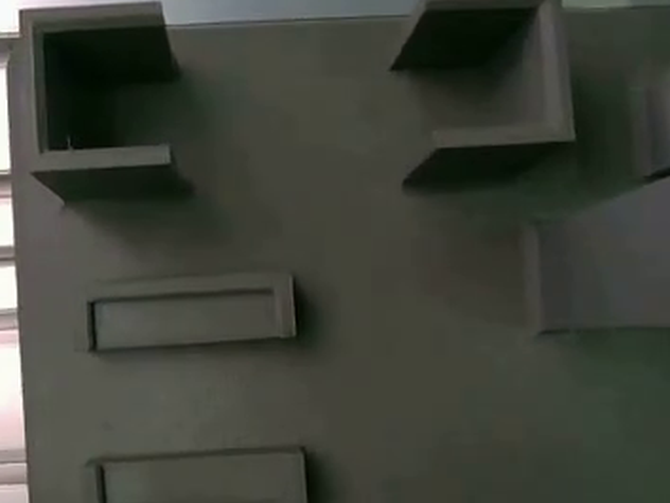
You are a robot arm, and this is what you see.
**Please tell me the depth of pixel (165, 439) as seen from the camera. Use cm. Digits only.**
19.6

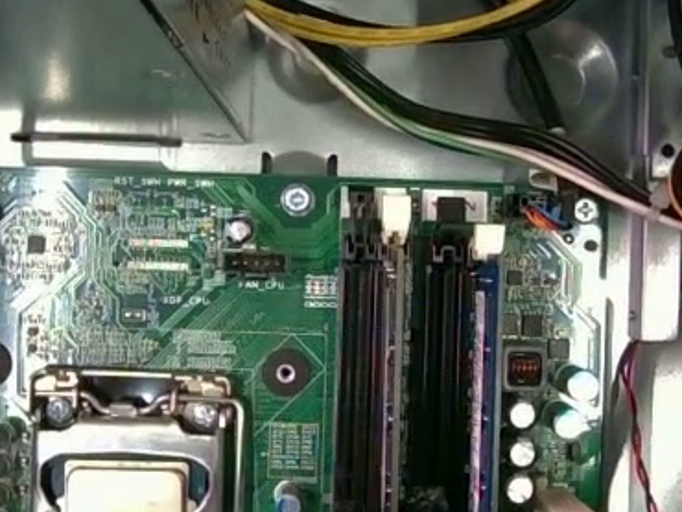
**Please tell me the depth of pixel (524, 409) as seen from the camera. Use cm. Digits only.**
17.4

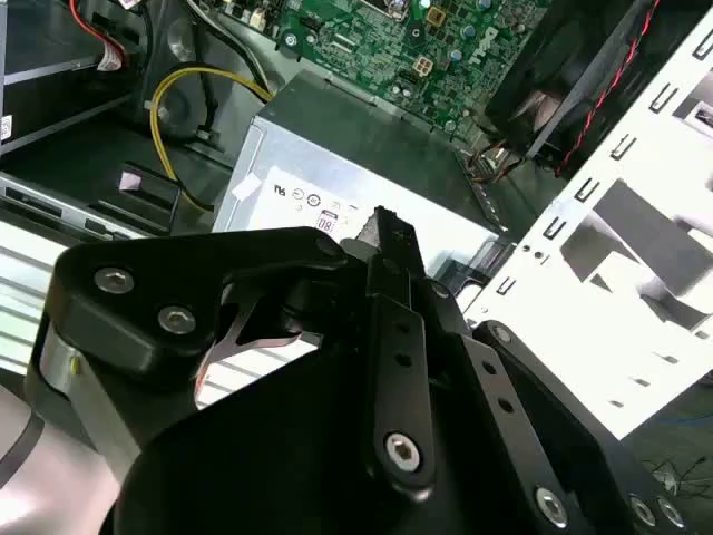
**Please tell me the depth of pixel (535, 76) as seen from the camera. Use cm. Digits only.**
23.5

